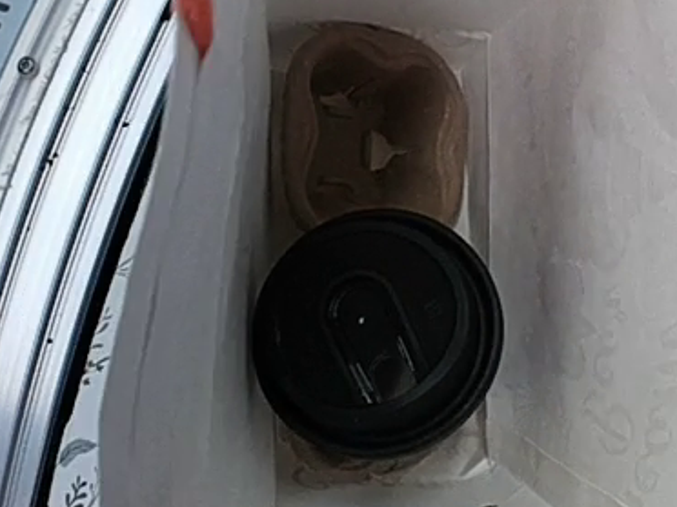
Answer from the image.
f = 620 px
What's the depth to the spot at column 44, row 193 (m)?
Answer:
Maybe 0.300 m.
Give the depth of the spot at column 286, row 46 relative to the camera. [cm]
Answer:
That's 30.1 cm.
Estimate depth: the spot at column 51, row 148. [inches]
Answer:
I'd estimate 11.8 in.
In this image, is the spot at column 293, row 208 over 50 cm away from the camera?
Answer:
No
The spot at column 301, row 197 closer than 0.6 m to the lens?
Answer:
Yes
